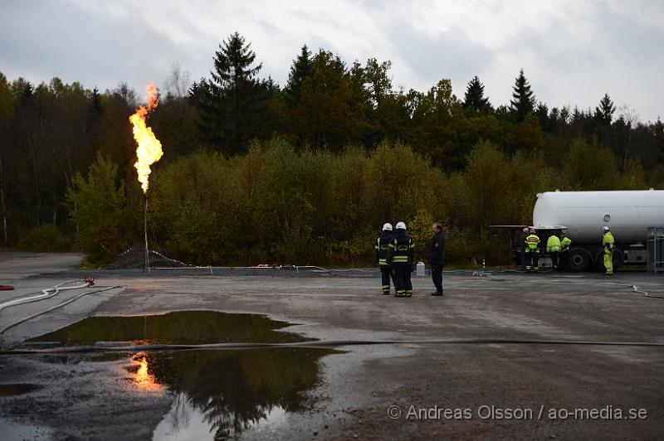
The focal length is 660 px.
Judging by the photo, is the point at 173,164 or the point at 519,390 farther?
the point at 173,164

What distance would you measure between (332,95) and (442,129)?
11.8 metres

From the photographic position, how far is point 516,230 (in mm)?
33969

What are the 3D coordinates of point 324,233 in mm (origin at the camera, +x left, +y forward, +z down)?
(437, 36812, 713)

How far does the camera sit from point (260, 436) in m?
5.90

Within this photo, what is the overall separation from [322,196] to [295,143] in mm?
25587

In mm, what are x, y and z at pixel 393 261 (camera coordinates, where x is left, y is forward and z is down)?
(-1611, 17297, 1071)

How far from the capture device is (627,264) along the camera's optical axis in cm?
3042

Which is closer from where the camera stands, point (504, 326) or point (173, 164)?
point (504, 326)

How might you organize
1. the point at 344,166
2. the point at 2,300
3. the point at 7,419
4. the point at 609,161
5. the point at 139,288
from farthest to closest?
the point at 609,161 > the point at 344,166 > the point at 139,288 > the point at 2,300 > the point at 7,419

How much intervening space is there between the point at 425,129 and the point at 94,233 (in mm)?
39706

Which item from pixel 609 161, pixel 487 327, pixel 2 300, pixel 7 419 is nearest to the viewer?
pixel 7 419

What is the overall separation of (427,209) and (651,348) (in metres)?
25.5

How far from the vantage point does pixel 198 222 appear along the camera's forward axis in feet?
111

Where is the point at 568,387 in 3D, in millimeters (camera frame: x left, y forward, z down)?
(-2711, 7621, 1920)

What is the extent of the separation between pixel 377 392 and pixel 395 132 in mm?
58109

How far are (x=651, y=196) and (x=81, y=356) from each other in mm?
27723

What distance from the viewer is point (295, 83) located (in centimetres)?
6588

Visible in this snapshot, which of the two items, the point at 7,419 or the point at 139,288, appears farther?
the point at 139,288

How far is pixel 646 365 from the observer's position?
8.94m

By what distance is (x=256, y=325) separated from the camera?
12531 mm

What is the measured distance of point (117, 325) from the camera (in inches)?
493

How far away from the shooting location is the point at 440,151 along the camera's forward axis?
64.8m
